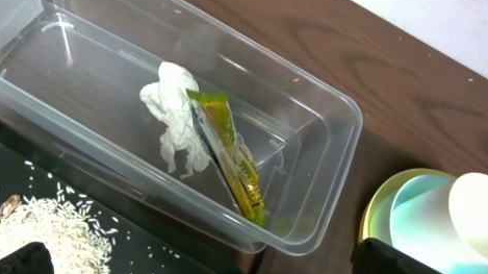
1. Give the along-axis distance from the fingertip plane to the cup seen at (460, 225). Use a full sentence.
The approach depth from the fingertips to the cup seen at (460, 225) is about 13.6 cm.
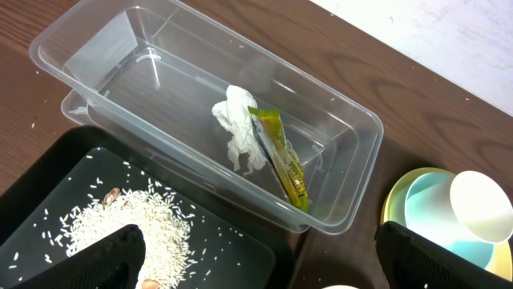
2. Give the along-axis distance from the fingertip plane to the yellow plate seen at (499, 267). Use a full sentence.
The approach depth from the fingertips to the yellow plate seen at (499, 267) is about 16.4 cm.
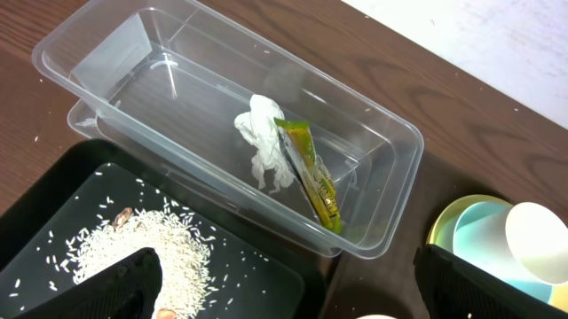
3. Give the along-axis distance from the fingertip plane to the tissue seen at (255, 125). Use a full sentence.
The approach depth from the fingertips to the tissue seen at (255, 125) is about 22.1 cm.
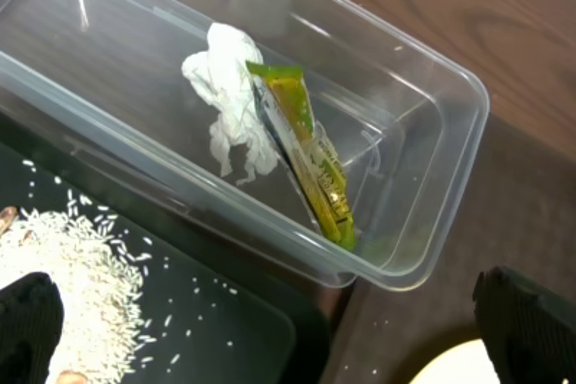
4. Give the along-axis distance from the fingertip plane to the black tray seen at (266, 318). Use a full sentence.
The approach depth from the fingertips to the black tray seen at (266, 318) is about 14.4 cm.
